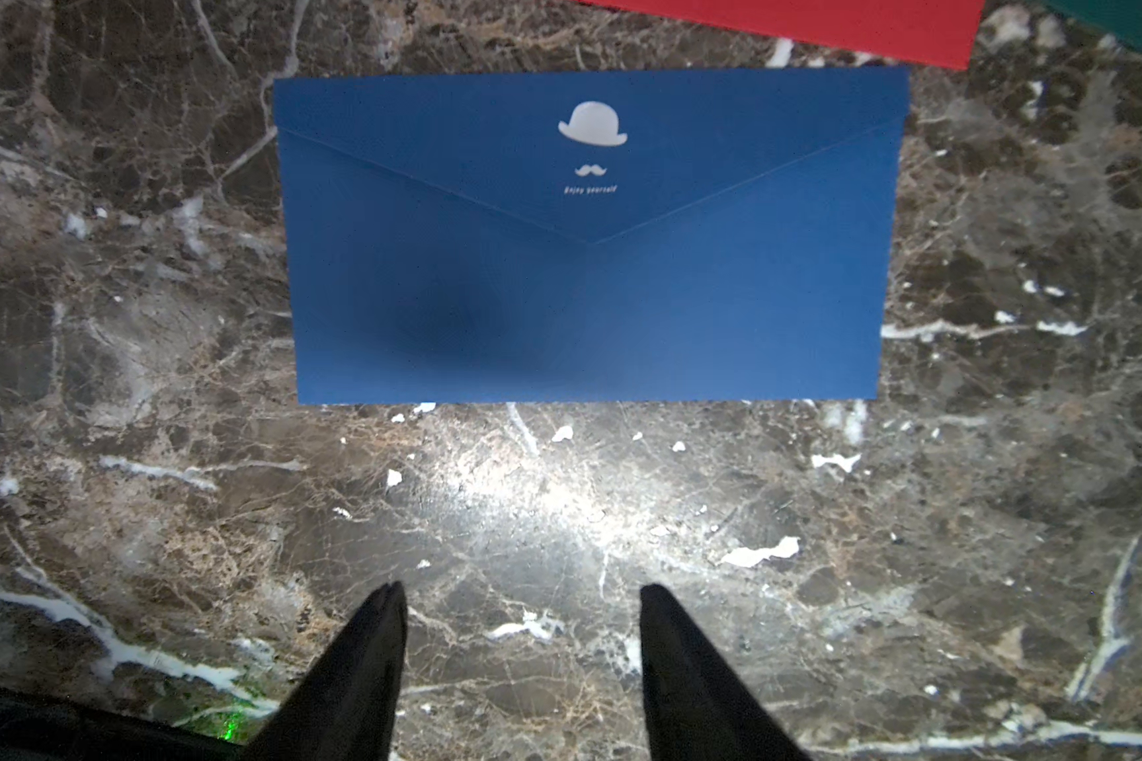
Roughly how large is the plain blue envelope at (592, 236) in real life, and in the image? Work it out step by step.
True size ~ 21.9 cm
Opposite edges: (287, 241), (890, 232)
Size in pixels = sqrt((890 - 287)**2 + (241 - 232)**2) = 603 px
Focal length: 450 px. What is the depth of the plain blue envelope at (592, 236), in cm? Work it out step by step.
Distance from the camera = focal length * true size / size in pixels = 450 * 21.9 / 603 = 16.3 cm
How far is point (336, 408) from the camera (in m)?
0.174
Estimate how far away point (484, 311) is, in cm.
16.7
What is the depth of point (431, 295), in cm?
16.6
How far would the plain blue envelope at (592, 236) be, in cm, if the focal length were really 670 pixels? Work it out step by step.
Distance from the camera = focal length * true size / size in pixels = 670 * 21.9 / 603 = 24.3 cm
